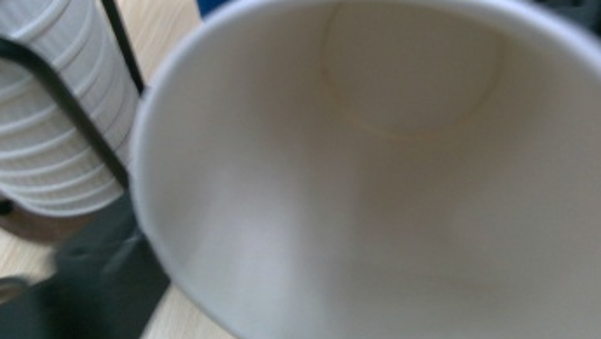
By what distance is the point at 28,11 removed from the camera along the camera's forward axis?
0.349 ft

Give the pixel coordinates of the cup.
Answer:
(406,174)

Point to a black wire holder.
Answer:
(74, 112)

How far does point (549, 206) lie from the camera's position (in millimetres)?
73

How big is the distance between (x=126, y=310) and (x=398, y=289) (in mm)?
57

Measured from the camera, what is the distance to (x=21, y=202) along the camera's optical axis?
0.604 feet

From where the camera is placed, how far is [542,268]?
0.232 feet

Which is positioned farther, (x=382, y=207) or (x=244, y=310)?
(x=382, y=207)

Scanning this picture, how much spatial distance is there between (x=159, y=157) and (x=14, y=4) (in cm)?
7.8

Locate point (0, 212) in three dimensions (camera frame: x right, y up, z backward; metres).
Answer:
(-0.149, -0.022, -0.188)

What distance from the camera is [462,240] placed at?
8.8 cm

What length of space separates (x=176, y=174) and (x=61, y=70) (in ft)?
0.280

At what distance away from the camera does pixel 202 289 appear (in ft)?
0.250

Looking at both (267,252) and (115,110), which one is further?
(115,110)

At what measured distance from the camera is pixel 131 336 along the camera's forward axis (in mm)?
69

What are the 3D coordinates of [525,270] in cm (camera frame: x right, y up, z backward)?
(4.5, -2.0, -7.4)

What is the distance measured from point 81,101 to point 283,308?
0.361ft

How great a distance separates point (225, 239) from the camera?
8.2 cm

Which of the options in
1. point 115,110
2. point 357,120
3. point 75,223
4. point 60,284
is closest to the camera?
point 60,284
